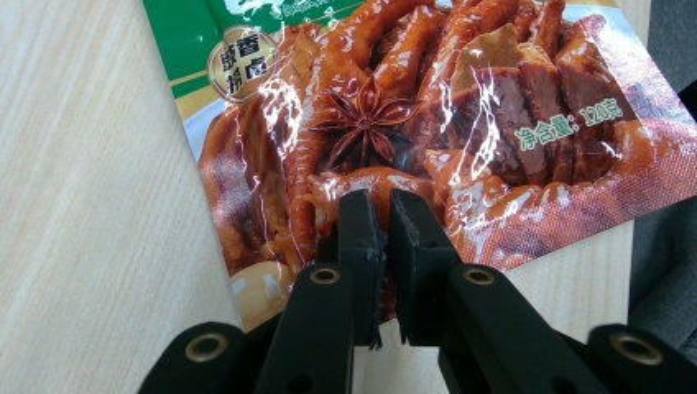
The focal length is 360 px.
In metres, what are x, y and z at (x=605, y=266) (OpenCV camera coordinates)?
(0.086, 0.023, 0.118)

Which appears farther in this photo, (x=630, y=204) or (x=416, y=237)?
(x=630, y=204)

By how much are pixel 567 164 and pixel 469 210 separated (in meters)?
0.037

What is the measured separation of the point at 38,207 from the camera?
11.3 cm

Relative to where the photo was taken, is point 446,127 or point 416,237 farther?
point 446,127

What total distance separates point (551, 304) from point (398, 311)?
0.062m

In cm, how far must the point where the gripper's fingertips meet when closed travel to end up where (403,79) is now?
4.6

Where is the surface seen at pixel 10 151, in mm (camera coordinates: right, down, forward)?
(-111, -15, 116)

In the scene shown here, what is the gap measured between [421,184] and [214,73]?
75 mm

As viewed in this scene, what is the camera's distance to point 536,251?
0.370 ft

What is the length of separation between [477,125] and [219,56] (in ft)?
0.283

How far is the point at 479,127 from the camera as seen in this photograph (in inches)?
4.46

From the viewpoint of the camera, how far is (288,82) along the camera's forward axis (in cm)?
11.4

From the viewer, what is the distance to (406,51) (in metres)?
0.117

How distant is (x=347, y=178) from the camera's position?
4.23 inches

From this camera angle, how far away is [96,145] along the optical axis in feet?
0.388

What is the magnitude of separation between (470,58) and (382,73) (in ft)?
0.100

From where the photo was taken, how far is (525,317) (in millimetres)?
57

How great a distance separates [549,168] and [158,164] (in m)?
0.128

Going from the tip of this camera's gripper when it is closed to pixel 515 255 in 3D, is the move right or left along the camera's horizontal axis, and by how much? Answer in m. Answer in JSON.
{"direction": "right", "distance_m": 0.043}

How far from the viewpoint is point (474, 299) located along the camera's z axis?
0.062m

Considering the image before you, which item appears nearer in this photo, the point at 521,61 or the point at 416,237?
the point at 416,237

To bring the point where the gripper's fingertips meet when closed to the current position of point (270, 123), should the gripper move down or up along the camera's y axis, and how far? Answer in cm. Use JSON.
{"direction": "up", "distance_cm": 3.0}

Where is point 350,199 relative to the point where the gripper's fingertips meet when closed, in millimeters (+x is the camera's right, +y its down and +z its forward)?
(-9, -7, -13)

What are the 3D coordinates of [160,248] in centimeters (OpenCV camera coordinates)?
(-6.0, 1.6, 11.2)
